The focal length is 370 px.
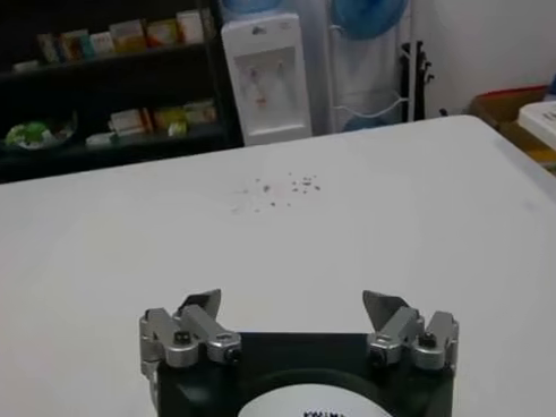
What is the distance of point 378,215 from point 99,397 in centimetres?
31.5

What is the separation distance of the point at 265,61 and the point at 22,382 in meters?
1.373

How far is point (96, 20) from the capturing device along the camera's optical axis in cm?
173.8

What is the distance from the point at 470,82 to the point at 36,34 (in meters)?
2.130

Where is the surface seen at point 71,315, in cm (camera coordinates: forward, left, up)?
(36.0, 20.2, -10.5)

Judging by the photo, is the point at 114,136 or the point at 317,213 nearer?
the point at 317,213

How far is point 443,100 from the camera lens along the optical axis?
1.919 m

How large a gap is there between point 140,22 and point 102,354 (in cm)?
169.2

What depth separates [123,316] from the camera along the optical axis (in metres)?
0.348

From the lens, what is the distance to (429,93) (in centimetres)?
190.3

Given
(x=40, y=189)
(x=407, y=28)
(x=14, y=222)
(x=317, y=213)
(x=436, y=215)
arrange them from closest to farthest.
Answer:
(x=436, y=215) < (x=317, y=213) < (x=14, y=222) < (x=40, y=189) < (x=407, y=28)

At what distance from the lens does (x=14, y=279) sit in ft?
1.396

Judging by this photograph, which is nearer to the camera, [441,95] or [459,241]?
[459,241]

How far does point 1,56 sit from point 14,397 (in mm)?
2122

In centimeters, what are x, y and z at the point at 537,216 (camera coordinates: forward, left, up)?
(37.2, -25.9, -0.9)

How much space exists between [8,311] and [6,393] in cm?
11.1

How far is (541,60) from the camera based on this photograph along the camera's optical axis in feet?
5.928

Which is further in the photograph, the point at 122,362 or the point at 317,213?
the point at 317,213

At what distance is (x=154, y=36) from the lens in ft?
5.485

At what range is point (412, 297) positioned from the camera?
1.032ft

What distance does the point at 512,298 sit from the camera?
298 mm

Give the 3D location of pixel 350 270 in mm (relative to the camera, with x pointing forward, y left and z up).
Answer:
(353, -69, -58)

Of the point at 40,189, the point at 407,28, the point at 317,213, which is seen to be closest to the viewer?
the point at 317,213
